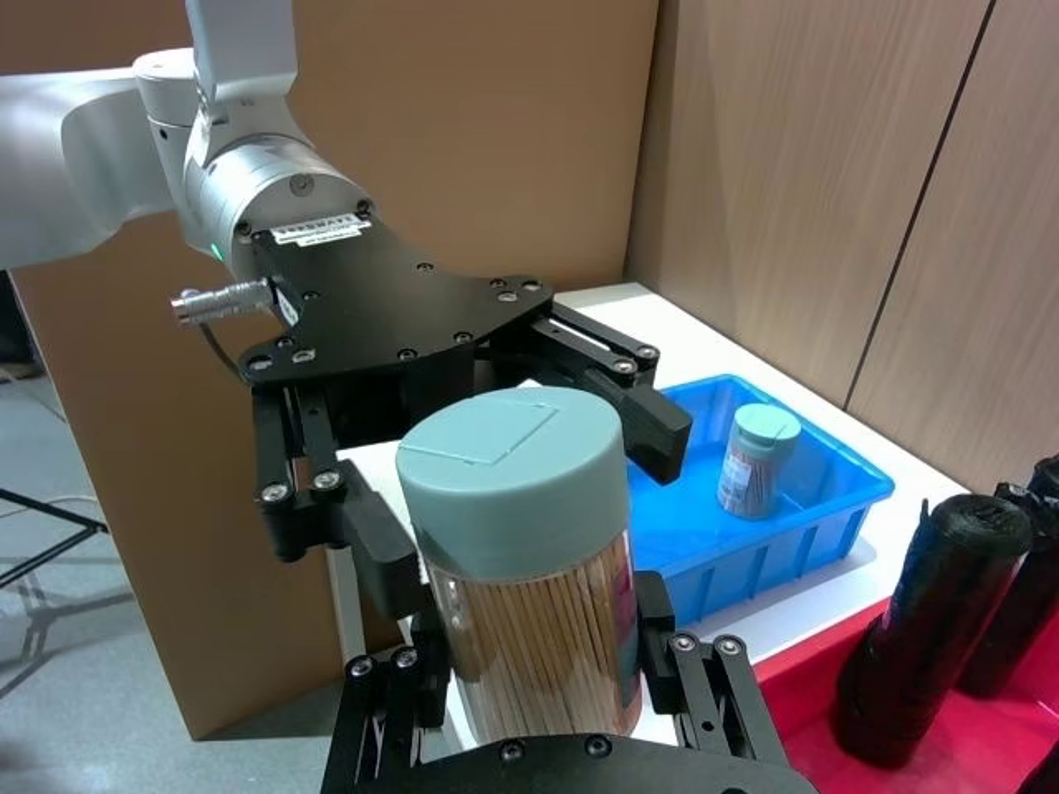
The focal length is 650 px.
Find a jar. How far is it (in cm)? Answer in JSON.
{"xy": [513, 472], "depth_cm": 10.5}
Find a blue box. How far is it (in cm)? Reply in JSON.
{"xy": [715, 558], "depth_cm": 38.7}
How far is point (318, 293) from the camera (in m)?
0.183
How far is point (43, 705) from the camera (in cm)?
104.0
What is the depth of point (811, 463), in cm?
50.7
